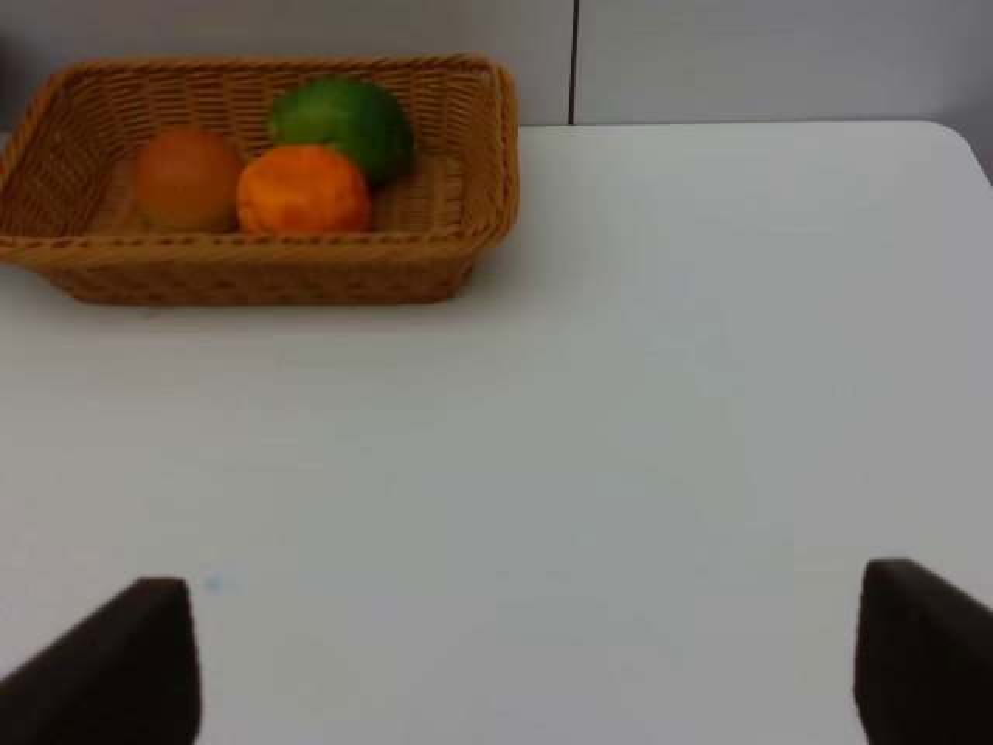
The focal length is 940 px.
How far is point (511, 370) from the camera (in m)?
0.526
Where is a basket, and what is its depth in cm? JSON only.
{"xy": [73, 123], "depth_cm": 62.2}
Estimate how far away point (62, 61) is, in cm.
65.6
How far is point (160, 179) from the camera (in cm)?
57.2
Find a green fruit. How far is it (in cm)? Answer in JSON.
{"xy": [349, 115], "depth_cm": 58.3}
